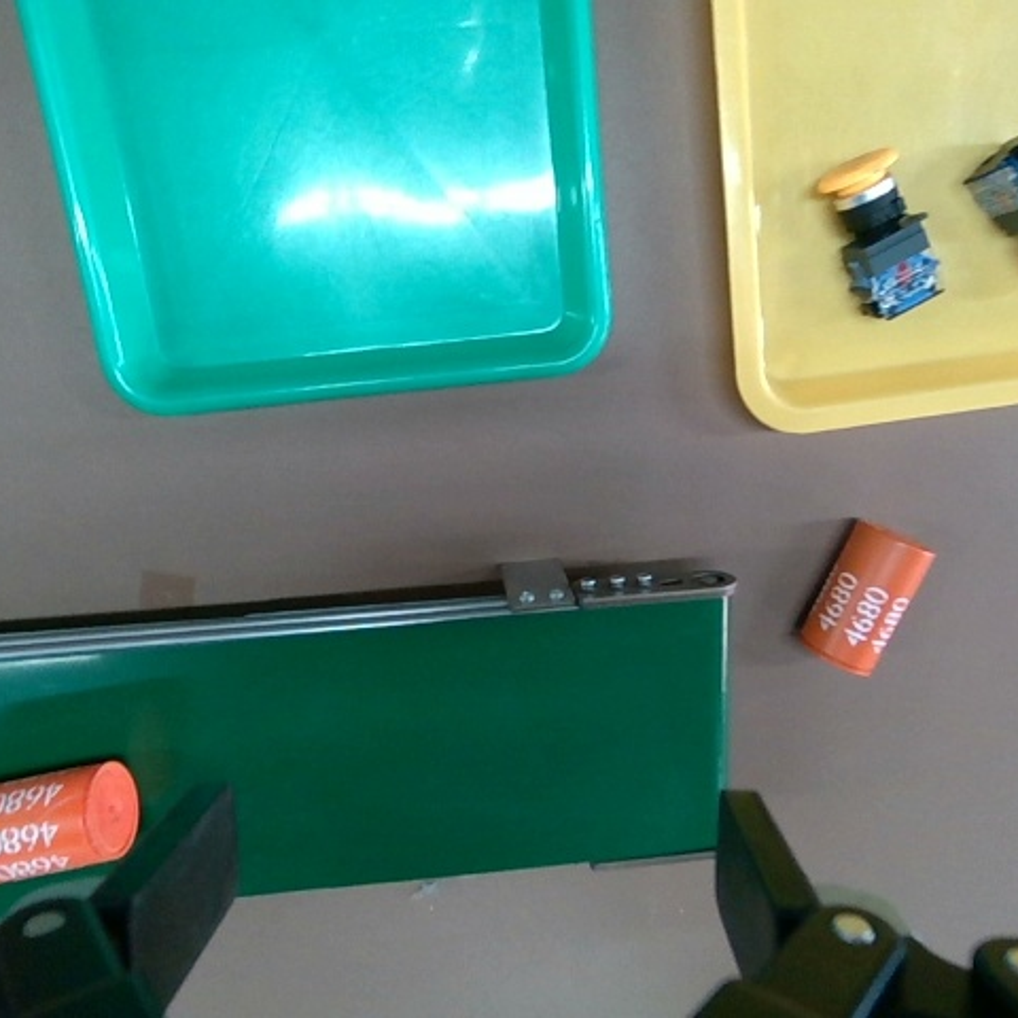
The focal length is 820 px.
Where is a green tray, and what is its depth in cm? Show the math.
Location: (327, 200)
Opposite edges: (67, 209), (598, 174)
Apparent size = sqrt((598 - 67)^2 + (209 - 174)^2) = 532 px
Actual size: about 25.0 cm
Depth = focal length * actual size / apparent size = 820 * 25.0 / 532 = 38.5 cm
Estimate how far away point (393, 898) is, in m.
0.524
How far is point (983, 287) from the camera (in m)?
0.446
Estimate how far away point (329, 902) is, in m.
0.521
